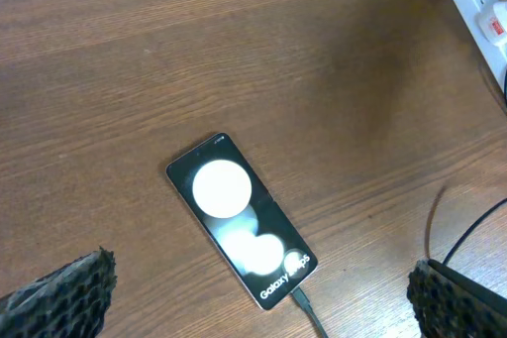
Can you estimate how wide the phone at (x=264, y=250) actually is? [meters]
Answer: 0.071 meters
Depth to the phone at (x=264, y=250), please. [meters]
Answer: 0.310 meters
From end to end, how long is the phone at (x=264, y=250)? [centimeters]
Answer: 16.5 centimeters
